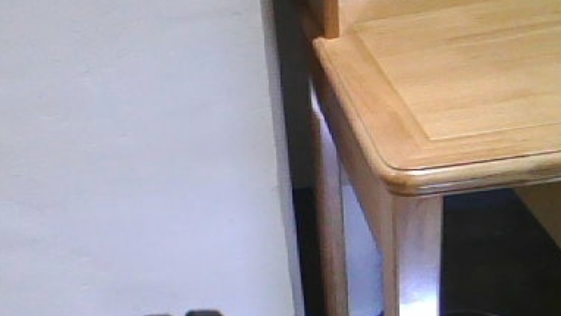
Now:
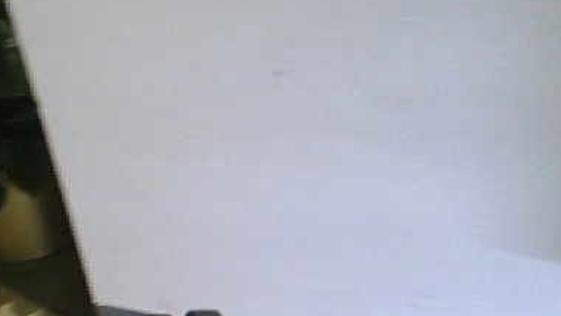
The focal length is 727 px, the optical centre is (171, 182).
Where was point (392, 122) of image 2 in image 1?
[46, 229]
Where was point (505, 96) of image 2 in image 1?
[150, 185]
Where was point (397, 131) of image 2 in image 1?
[53, 237]
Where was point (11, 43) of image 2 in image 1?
out of view
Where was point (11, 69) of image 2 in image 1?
out of view
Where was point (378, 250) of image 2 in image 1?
out of view
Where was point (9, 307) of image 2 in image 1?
out of view
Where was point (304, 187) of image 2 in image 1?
out of view
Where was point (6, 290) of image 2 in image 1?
out of view
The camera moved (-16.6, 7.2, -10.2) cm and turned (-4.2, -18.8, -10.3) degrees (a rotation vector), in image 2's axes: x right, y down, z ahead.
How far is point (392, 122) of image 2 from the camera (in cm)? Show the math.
In image 1: (46, 229)
Lens distortion: small
With the camera's turn undone = (46, 229) rotated by (4.2, 18.8, 10.3) degrees = (284, 174)
Shift in x = 284 - 392 = -108 px
Pixels from centre = 284 - 171 = 113 px
Depth = (focal length · move right - pixels from centre · move ahead) / shift = (727 · (-16.6) - 113 · (-10.2)) / (-108) = (-12068.2 - (-1152.6)) / (-108) = -10915.6 / (-108) = 101.1 cm
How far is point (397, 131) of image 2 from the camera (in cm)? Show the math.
In image 1: (53, 237)
Lens distortion: small
With the camera's turn undone = (53, 237) rotated by (4.2, 18.8, 10.3) degrees = (289, 183)
Shift in x = 289 - 397 = -108 px
Pixels from centre = 289 - 171 = 118 px
Depth = (focal length · move right - pixels from centre · move ahead) / shift = (727 · (-16.6) - 118 · (-10.2)) / (-108) = (-12068.2 - (-1203.6)) / (-108) = -10864.6 / (-108) = 100.6 cm
